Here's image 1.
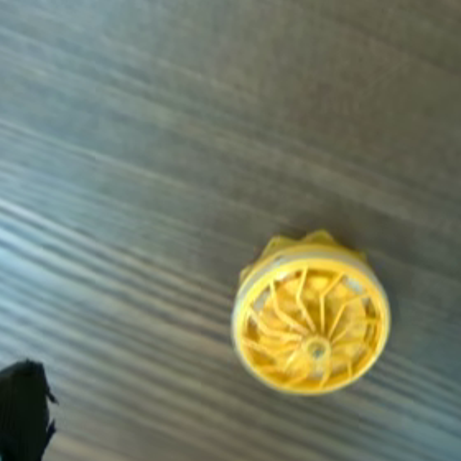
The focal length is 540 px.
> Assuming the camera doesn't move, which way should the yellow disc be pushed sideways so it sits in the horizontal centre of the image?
Left
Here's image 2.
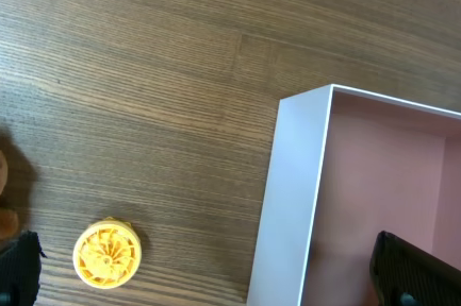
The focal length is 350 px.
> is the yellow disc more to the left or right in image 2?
Left
